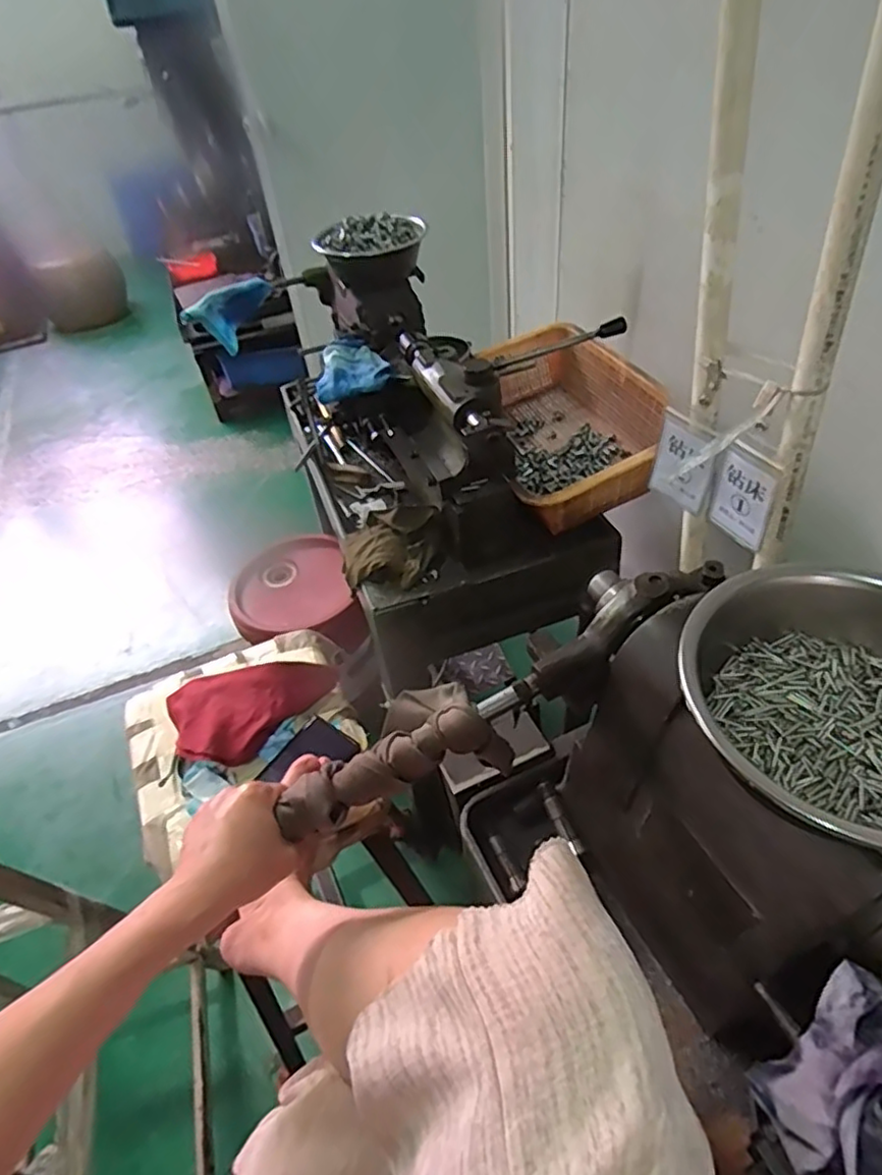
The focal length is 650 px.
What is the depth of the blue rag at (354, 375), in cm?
92.8
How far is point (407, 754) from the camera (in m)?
0.472
